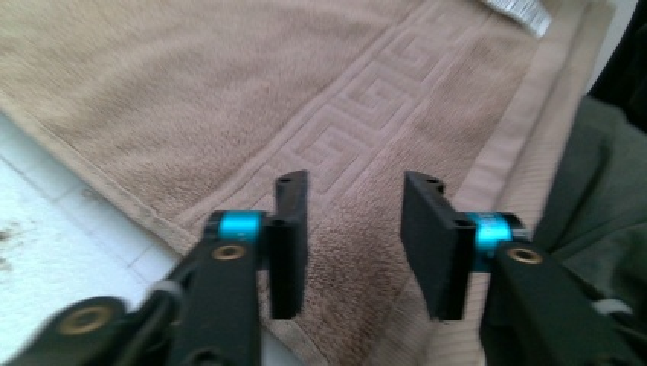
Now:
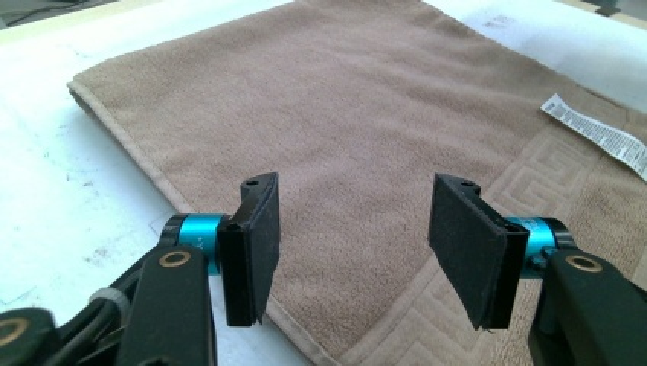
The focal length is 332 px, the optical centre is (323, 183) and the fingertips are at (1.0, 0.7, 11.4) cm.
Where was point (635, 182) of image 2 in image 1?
[520, 31]
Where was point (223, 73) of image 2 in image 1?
out of view
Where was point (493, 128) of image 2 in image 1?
out of view
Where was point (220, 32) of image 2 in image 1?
out of view
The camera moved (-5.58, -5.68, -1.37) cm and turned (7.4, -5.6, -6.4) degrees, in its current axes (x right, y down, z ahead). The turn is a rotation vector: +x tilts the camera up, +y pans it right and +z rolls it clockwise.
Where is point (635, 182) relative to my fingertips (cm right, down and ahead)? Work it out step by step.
Same point in image 1: (520, 31)
Lens distortion: small
Without the rotation = (520, 31) rotated by (-7.4, 5.6, 6.4) degrees = (570, 97)
Disparity in y = 97 - 182 = -85 px
Pixels from centre = 97 - 183 = -86 px
Depth = (focal length × move down - pixels from centre × move ahead) / disparity = (332 × (-5.68) - (-86) × (-1.37)) / (-85) = (-1885.76 - 117.82) / (-85) = -2003.58 / (-85) = 23.6 cm
Right of the camera ≈ 22.4 cm
Down from the camera ≈ -0.1 cm
Offset = (right, down, depth) - fingertips = (22.4, -0.1, 23.6) - (1.0, 0.7, 11.4) = (21.4, -0.8, 12.2) cm
Would the fingertips close on that exact spot? no
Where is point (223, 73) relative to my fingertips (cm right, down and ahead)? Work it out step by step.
Same point in image 1: out of view, so can't triangulate
Depth ≈ 26.8 cm
Right of the camera = (x - centre x) × depth / focal length = (223 - 323) × 26.8 / 332 = -8.1 cm
Down from the camera = (y - centre y) × depth / focal length = (73 - 183) × 26.8 / 332 = -8.9 cm
Offset = (right, down, depth) - fingertips = (-8.1, -8.9, 26.8) - (1.0, 0.7, 11.4) = (-9.1, -9.6, 15.4) cm
Would the fingertips close on that exact spot? no
